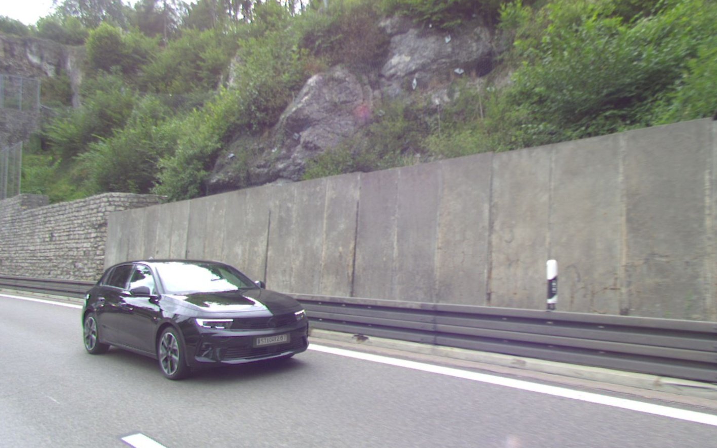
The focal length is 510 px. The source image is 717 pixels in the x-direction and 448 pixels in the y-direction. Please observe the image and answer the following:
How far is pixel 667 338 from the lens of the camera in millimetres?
5281

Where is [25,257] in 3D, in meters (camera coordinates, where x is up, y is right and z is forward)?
(-1.61, -16.08, 25.98)

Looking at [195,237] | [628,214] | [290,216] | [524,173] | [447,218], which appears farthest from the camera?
[195,237]

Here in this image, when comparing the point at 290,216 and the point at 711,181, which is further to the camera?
the point at 290,216

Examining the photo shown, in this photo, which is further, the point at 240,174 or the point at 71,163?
the point at 71,163

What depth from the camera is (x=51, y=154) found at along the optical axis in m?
47.2

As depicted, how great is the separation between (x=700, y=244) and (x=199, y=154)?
16475 millimetres

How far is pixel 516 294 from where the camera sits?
7.25m

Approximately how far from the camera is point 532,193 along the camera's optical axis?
289 inches

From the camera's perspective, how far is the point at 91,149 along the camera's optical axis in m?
42.7

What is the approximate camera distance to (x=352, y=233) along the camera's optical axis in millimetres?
10026

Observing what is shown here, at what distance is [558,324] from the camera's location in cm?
634

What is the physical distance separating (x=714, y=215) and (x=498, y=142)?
7.44 meters

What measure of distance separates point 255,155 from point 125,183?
1977 cm

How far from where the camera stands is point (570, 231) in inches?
269

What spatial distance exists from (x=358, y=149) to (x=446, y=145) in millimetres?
2540

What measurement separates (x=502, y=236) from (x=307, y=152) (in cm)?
957

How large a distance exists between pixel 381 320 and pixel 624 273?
3885 millimetres

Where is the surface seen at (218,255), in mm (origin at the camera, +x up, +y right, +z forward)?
(-809, -3625, 13545)

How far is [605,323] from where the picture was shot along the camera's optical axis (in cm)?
584

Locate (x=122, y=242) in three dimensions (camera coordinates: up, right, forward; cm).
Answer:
(-63, -808, 1815)

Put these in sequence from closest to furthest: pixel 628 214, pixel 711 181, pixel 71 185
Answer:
pixel 711 181 → pixel 628 214 → pixel 71 185

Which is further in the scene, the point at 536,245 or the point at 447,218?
the point at 447,218
